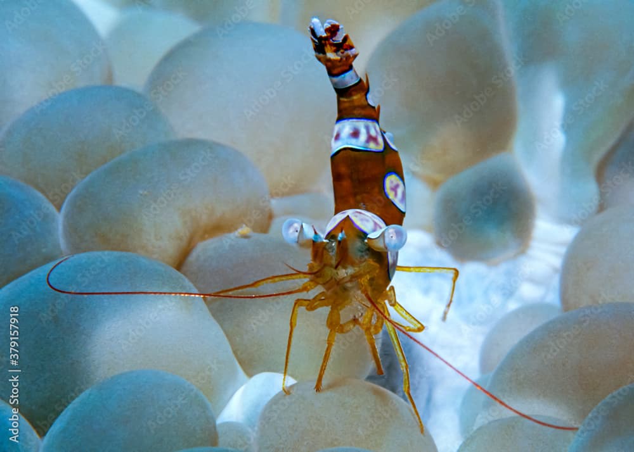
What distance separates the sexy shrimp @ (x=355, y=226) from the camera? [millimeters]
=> About 44 mm from the camera.
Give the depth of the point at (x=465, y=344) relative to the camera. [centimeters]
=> That's 5.0 cm.
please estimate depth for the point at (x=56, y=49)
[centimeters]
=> Maybe 5.3 cm.
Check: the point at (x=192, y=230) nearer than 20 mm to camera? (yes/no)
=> no
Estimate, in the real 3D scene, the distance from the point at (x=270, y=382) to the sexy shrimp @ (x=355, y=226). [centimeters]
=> Just about 0.8 cm.
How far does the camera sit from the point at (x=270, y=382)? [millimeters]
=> About 43 mm.
